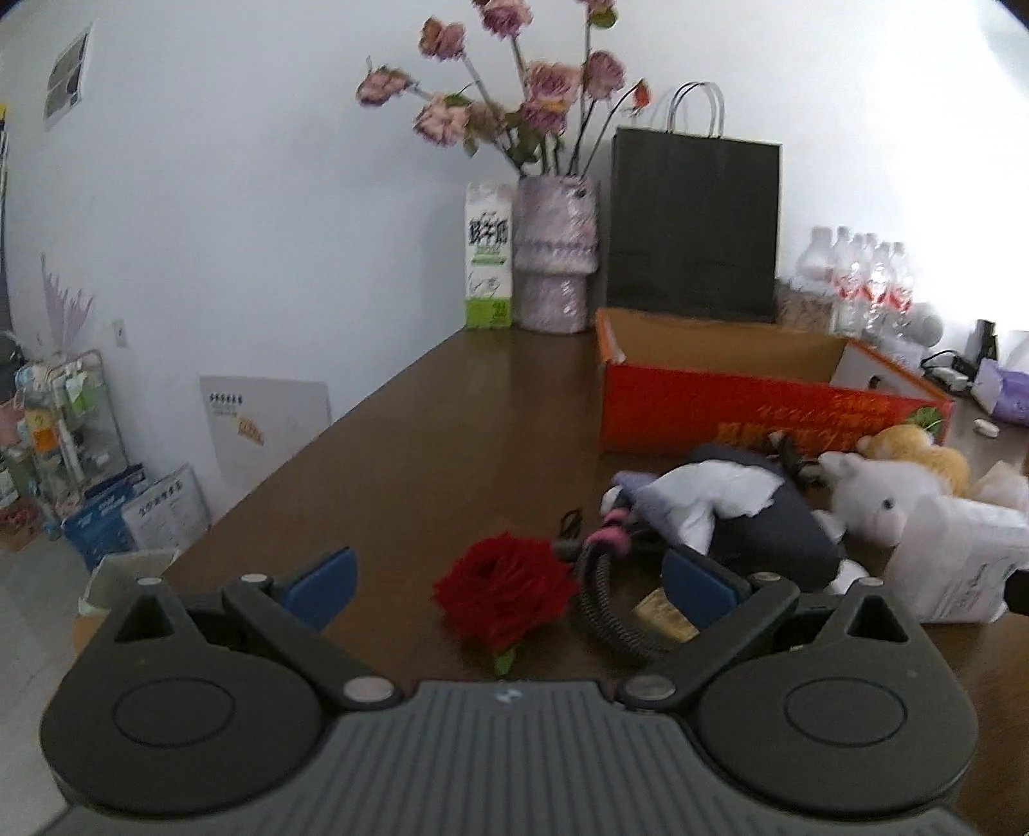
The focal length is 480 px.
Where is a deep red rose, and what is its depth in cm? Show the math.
Location: (509, 584)
Edges: (449, 624), (554, 556)
Size in pixels = sqrt((554 - 449)^2 + (624 - 556)^2) = 125 px
Actual size: about 5.3 cm
Distance = focal length * actual size / size in pixels = 480 * 5.3 / 125 = 20.4 cm
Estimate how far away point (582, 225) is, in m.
0.646
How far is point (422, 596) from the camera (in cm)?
22.2
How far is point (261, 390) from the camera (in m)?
1.027
